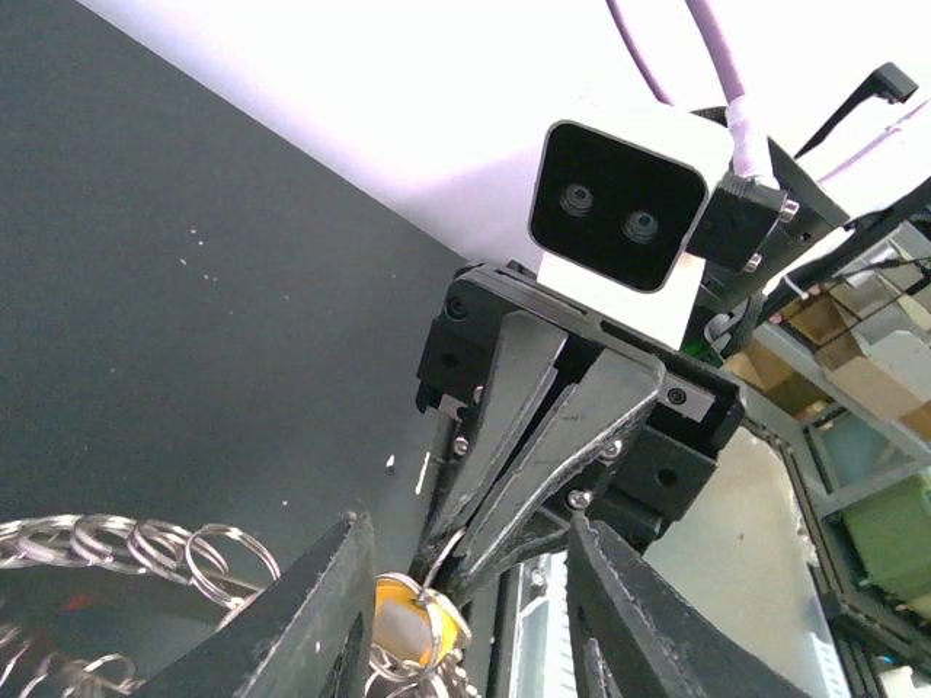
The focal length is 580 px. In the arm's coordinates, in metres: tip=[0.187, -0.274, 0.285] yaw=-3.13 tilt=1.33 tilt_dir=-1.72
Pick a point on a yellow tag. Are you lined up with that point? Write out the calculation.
Yellow tag: pixel (402, 633)
Spot straight below the gripper: (371, 628)
Offset right in the picture ~ 0.006 m
Offset up in the picture ~ 0.000 m
Picture right, in the arm's axes = (cos(yaw), sin(yaw)) = (cos(-3.13), sin(-3.13)) = (-1.000, -0.012)
Picture up, in the arm's axes = (-sin(yaw), cos(yaw)) = (0.012, -1.000)
Move = offset right * picture right + offset up * picture up = 0.006 * (-1.000, -0.012) + 0.000 * (0.012, -1.000) = (-0.006, 0.000) m
New position = tip + move = (0.187, -0.274) + (-0.006, 0.000) = (0.181, -0.274) m
Distance to move = sqrt((-0.006)**2 + 0.000**2) = 0.006 m
Lined up (within 0.02 m)? 0.006 < 0.02, so yes
